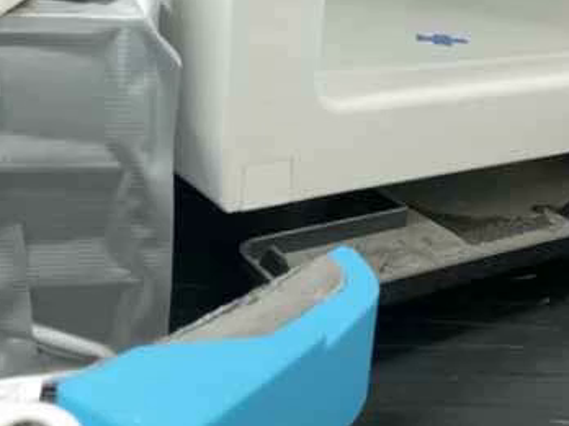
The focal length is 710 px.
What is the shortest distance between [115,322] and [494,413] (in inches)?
4.52

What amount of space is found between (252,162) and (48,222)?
0.068m

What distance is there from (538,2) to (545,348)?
249 millimetres

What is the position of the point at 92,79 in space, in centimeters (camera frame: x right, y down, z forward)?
(-4.8, -3.4, 17.6)

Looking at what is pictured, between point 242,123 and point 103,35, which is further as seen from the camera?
point 242,123

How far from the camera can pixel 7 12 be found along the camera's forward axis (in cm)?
16.6

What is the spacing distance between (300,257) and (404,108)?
0.066 meters

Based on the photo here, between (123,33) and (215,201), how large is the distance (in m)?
0.074

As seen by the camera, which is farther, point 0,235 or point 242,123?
point 242,123

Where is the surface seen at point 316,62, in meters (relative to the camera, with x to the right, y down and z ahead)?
(0.010, -0.048, 0.223)

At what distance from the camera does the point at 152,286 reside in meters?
0.204

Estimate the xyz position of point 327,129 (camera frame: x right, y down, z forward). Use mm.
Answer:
(14, -28, 236)

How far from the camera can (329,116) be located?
234 millimetres

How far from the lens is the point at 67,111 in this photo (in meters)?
0.179

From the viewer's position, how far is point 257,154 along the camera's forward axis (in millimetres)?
227

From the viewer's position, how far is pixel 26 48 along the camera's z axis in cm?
17.0

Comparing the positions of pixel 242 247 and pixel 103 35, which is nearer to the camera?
pixel 103 35

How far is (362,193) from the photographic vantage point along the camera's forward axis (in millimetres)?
278

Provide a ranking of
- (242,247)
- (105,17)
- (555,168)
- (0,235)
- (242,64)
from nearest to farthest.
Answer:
(105,17)
(0,235)
(242,64)
(242,247)
(555,168)

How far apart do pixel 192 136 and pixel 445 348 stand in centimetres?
11.0

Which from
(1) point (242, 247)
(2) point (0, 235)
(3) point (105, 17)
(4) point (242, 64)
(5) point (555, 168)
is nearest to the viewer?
(3) point (105, 17)

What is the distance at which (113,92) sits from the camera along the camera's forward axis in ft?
0.585

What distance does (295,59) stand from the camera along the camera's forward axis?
219 millimetres
